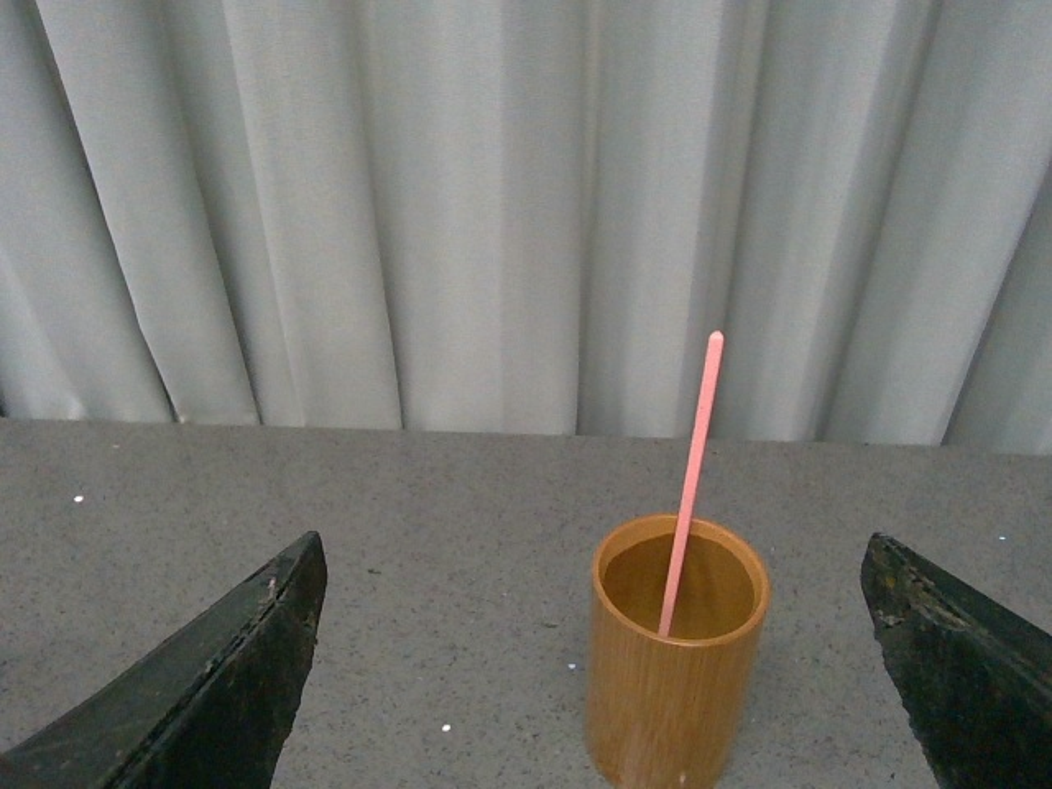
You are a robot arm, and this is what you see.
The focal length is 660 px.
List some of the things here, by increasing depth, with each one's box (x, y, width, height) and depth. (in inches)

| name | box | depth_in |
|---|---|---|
| brown cup | [585, 514, 186, 275] | 11.6 |
| pink straw | [659, 330, 64, 308] | 12.4 |
| gray curtain | [0, 0, 1052, 452] | 20.4 |

